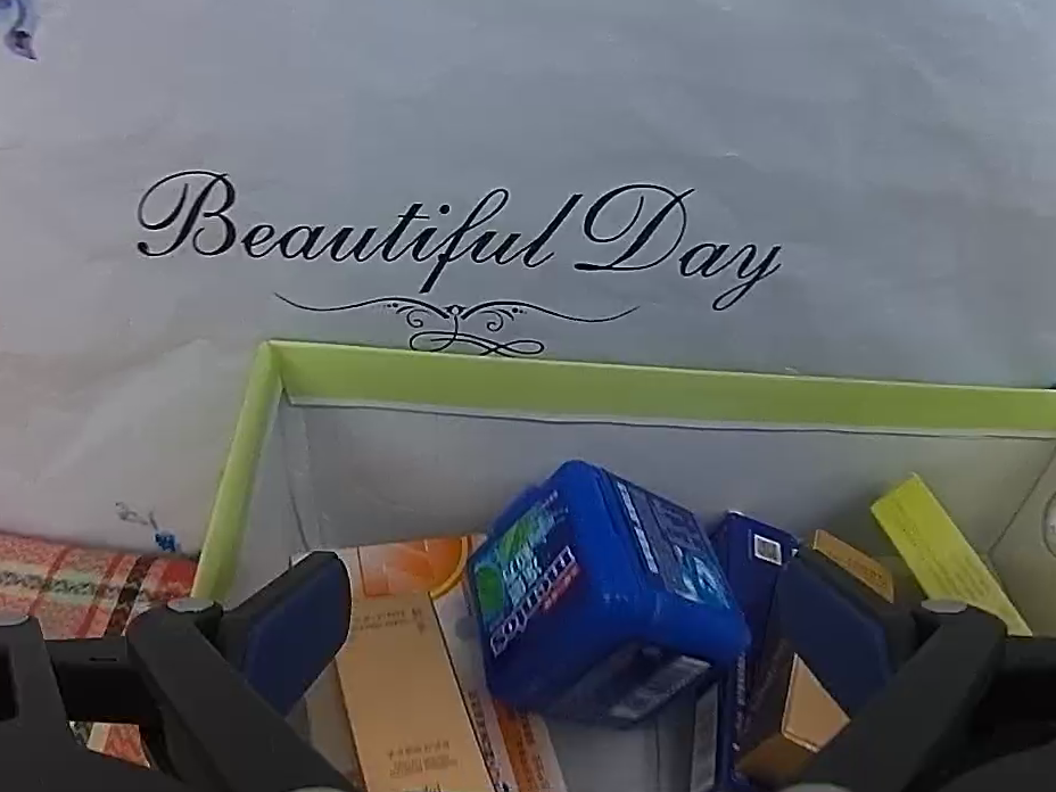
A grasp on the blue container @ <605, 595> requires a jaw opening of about 3 inches.
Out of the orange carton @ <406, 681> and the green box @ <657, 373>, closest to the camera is the orange carton.
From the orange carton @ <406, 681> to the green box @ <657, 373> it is 4 inches.
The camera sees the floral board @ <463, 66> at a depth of 7 inches.
